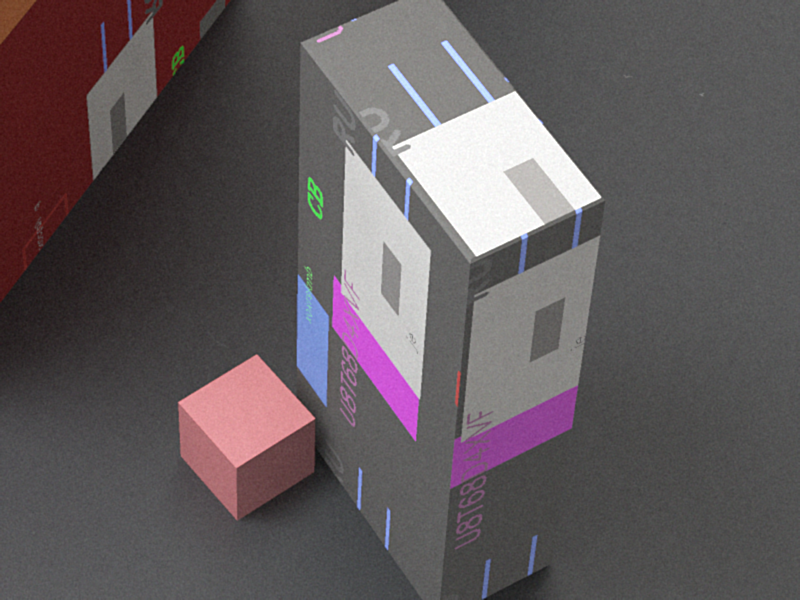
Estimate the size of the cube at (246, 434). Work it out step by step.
True size ≈ 4.1 cm
Opposite edges: (213, 382), (282, 491)
Size in the image = √((282 - 213)² + (491 - 382)²) = 129 px
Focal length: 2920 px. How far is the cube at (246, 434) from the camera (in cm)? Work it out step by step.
Distance = focal length · true size / size in the image = 2920 · 4.1 / 129 = 92.8 cm
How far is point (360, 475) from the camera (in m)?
0.881
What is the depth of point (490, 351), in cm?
76.8
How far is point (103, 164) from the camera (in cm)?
97.1
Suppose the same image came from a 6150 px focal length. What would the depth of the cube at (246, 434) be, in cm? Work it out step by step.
Distance = focal length · true size / size in the image = 6150 · 4.1 / 129 = 195.5 cm
